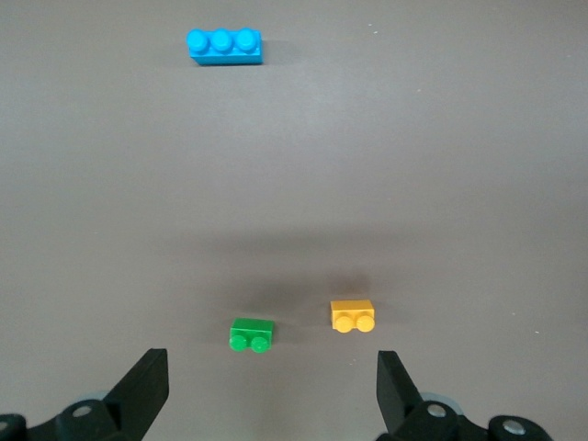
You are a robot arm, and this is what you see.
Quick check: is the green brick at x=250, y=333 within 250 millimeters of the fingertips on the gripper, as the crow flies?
nope
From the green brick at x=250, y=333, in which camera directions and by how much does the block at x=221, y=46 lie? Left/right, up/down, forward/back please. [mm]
left: 26; up: 393; back: 82
